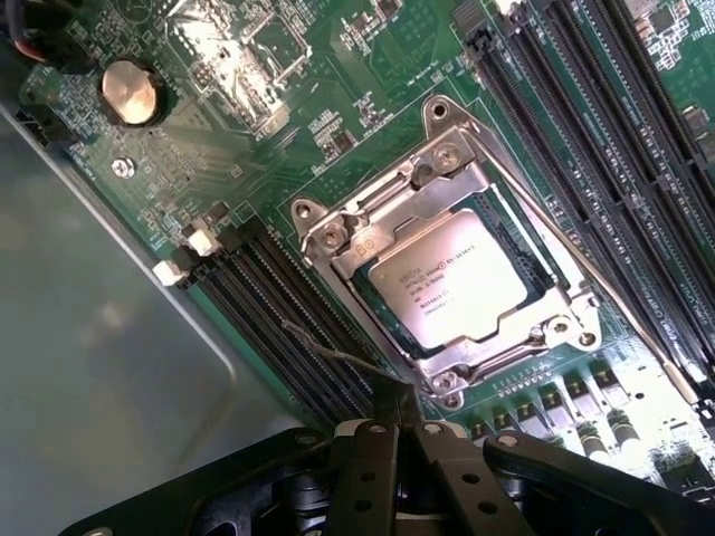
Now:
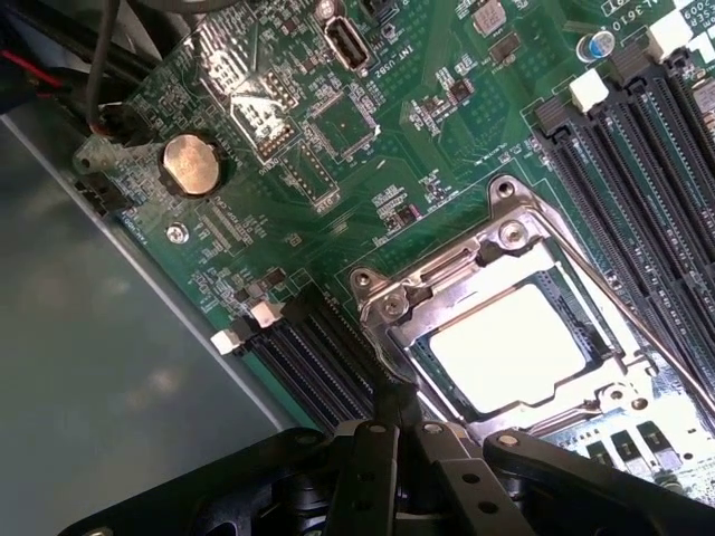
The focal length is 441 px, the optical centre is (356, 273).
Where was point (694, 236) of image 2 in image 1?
[633, 155]
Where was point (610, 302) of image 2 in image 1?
[550, 228]
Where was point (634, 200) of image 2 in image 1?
[569, 118]
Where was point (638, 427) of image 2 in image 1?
[589, 365]
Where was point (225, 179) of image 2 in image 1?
[164, 107]
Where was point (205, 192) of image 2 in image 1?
[144, 121]
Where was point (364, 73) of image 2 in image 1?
out of view
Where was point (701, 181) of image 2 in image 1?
[637, 96]
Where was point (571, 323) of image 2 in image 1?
[512, 252]
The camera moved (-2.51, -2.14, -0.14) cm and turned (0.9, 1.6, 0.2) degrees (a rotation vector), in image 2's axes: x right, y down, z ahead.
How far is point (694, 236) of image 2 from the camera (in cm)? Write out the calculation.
In image 1: (633, 155)
Lens distortion: small
With the camera's turn undone = (633, 155) rotated by (-0.9, -1.6, -0.2) degrees = (615, 163)
Parallax in x = 615 - 694 = -79 px
Pixels from centre = 615 - 356 = 259 px
Depth = (focal length × move right - pixels from centre × move ahead) / parallax = (441 × (-2.51) - 259 × (-0.14)) / (-79) = (-1106.91 - (-36.26)) / (-79) = -1070.65 / (-79) = 13.6 cm
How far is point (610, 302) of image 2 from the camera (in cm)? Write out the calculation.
In image 1: (550, 228)
Lens distortion: small
With the camera's turn undone = (550, 228) rotated by (-0.9, -1.6, -0.2) degrees = (535, 235)
Parallax in x = 535 - 610 = -75 px
Pixels from centre = 535 - 356 = 179 px
Depth = (focal length × move right - pixels from centre × move ahead) / parallax = (441 × (-2.51) - 179 × (-0.14)) / (-75) = (-1106.91 - (-25.06)) / (-75) = -1081.85 / (-75) = 14.4 cm
